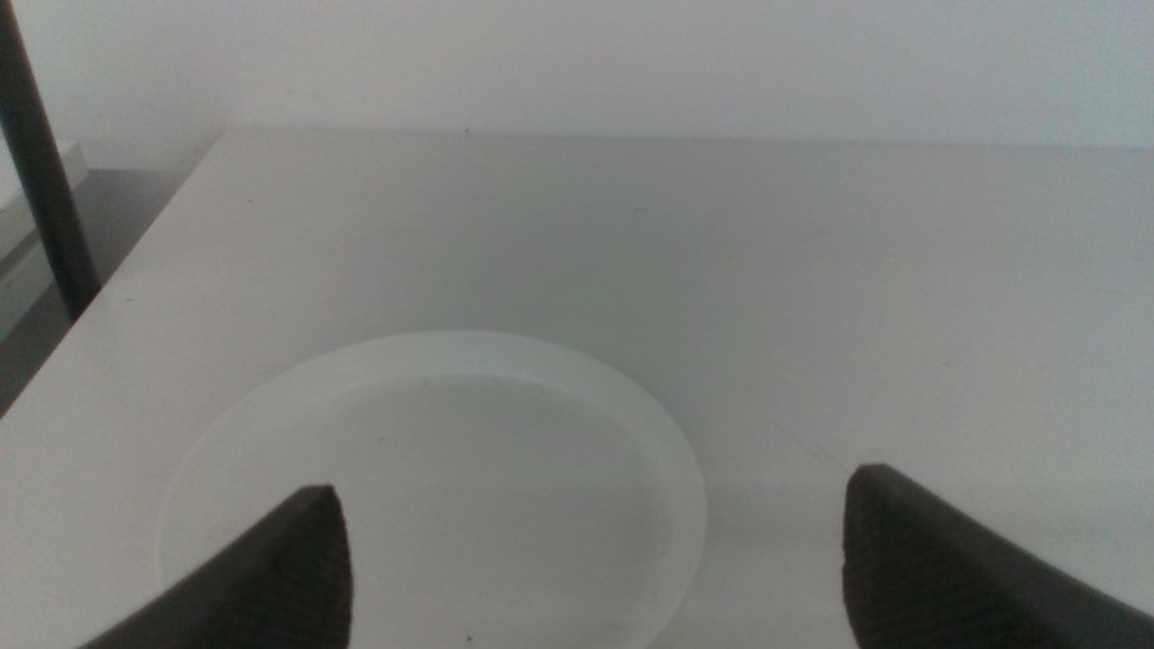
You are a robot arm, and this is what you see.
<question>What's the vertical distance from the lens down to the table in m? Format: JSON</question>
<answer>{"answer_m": 0.236}</answer>
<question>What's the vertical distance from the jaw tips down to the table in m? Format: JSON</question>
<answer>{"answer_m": 0.144}</answer>
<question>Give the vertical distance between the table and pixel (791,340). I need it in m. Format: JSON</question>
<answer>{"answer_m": 0.000}</answer>
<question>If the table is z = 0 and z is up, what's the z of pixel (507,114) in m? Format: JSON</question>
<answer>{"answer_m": 0.023}</answer>
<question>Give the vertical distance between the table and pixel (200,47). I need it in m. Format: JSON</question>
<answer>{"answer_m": 0.065}</answer>
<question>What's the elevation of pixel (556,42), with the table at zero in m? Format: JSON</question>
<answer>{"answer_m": 0.077}</answer>
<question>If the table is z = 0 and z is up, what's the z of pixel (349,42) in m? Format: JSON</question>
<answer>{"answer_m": 0.072}</answer>
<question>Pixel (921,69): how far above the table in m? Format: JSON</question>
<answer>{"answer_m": 0.066}</answer>
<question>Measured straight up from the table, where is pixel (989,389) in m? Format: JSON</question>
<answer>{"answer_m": 0.000}</answer>
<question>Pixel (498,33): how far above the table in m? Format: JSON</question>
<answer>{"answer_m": 0.082}</answer>
